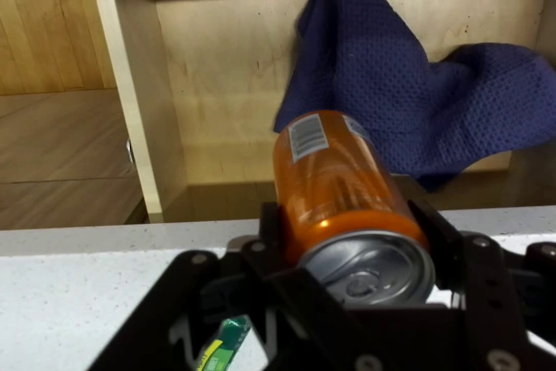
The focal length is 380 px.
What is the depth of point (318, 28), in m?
0.324
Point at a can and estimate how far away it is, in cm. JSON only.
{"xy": [336, 159], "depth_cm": 16.3}
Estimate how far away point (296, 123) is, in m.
0.200
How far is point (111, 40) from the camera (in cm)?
27.4
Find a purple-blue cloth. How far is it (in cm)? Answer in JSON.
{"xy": [389, 87], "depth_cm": 30.8}
